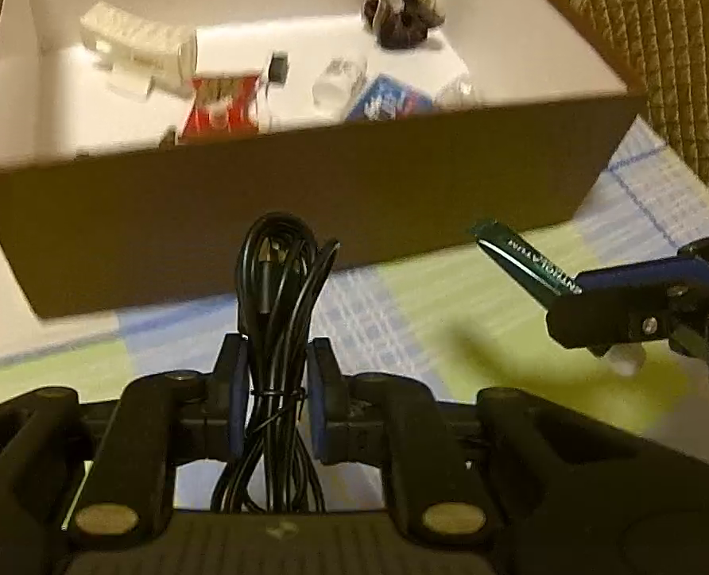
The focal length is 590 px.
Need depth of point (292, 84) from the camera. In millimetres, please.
Around 411 mm.

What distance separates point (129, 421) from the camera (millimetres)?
Around 84 mm.

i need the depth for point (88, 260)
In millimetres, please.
Around 250 mm.

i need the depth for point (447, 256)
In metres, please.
Around 0.357 m.

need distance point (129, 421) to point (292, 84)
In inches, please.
Around 14.5 in.

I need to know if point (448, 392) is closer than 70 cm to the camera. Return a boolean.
True

